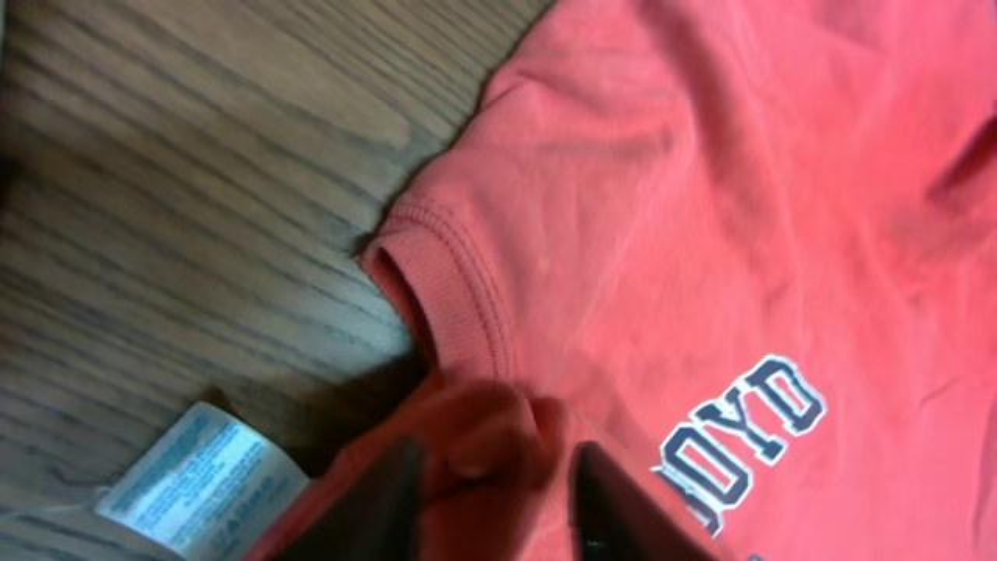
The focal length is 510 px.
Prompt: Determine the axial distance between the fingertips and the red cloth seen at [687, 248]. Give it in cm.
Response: About 10.0 cm.

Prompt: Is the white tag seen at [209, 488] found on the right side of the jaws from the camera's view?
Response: No.

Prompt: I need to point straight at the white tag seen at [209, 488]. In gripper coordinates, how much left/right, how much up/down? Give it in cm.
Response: 7.1 cm left, 2.9 cm down.

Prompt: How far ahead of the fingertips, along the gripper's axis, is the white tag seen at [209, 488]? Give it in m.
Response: About 0.018 m.

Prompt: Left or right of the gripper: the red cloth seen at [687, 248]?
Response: Right.

